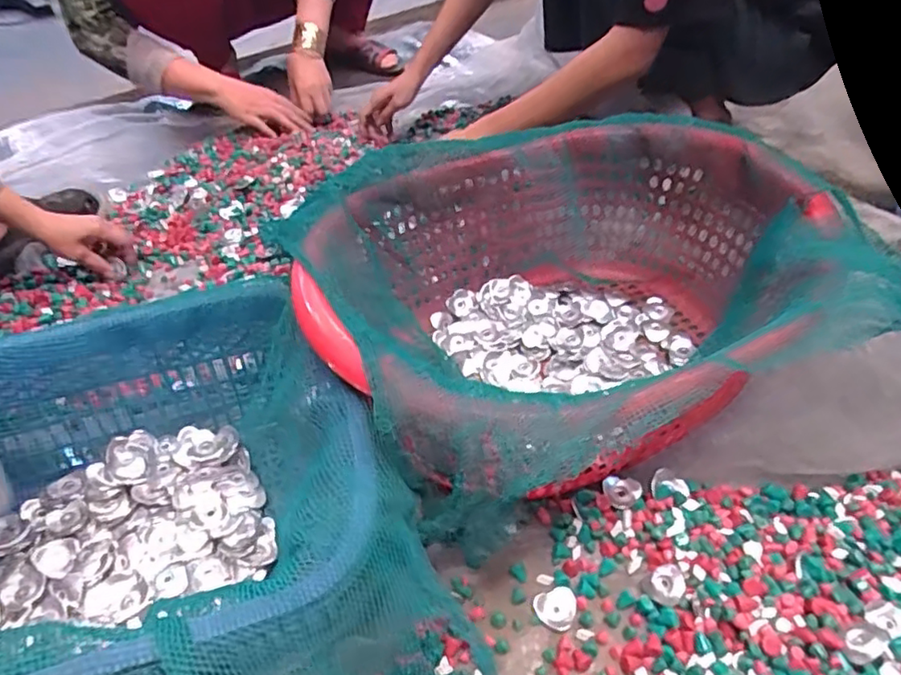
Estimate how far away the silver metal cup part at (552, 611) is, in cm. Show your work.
Endpoints: (558, 586), (558, 631)
Actual span ≈ 3.9 cm
Span in pixels = 631 - 586 = 45 px
Focal length ≈ 630 px
Distance from the camera = focal length * actual span / span in pixels = 630 * 3.9 / 45 = 54.6 cm
